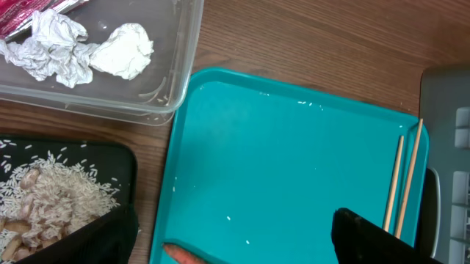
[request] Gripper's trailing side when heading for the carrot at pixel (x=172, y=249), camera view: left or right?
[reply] right
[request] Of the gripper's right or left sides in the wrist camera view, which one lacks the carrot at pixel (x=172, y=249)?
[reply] right
